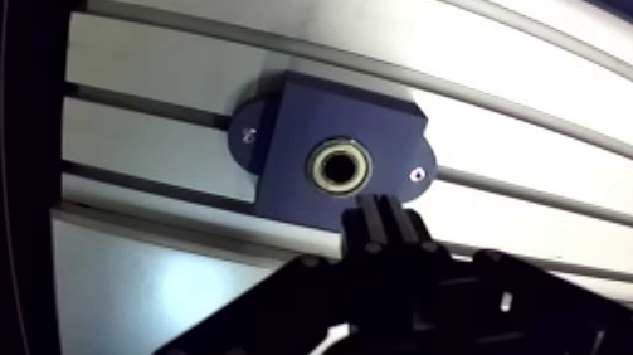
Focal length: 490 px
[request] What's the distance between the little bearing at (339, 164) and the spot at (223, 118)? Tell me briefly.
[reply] Around 70 millimetres.
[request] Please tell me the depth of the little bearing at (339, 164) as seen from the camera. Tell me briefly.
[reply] Looks like 253 millimetres.
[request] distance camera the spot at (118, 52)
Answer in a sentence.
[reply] It's roughly 239 millimetres from the lens.
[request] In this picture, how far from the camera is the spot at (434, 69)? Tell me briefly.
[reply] About 253 millimetres from the camera.
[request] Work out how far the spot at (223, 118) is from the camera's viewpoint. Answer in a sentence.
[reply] It's about 265 millimetres away.
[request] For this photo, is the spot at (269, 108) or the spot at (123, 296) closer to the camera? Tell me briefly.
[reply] Going with the spot at (269, 108).
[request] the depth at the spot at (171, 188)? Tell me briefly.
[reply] Maybe 283 millimetres.
